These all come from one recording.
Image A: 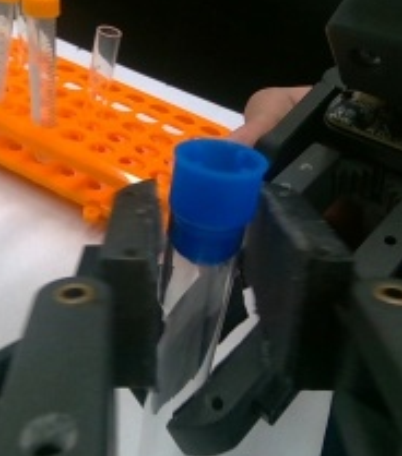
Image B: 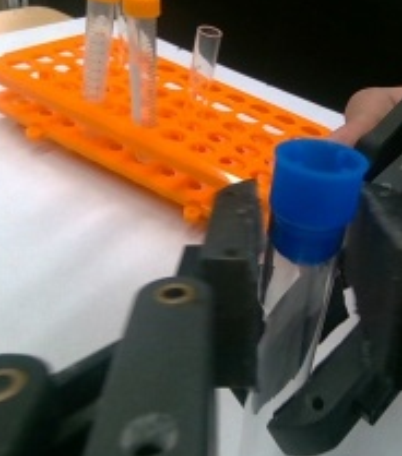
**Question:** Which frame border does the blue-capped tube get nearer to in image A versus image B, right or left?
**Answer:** left

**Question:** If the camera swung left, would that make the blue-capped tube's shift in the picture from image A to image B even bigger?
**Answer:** yes

